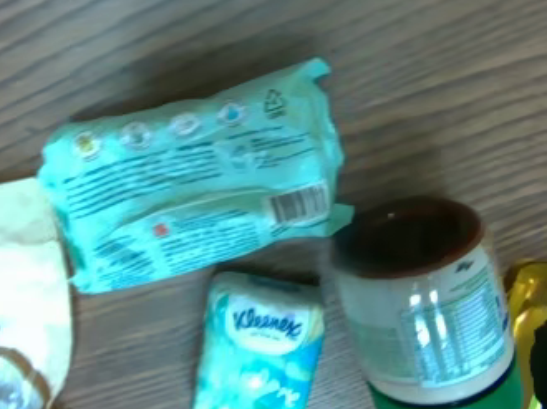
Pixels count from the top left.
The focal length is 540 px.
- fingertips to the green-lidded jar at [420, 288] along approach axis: 8 centimeters
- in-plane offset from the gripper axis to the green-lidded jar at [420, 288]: right: 5 centimeters; down: 6 centimeters
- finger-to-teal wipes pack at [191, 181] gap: 13 centimeters
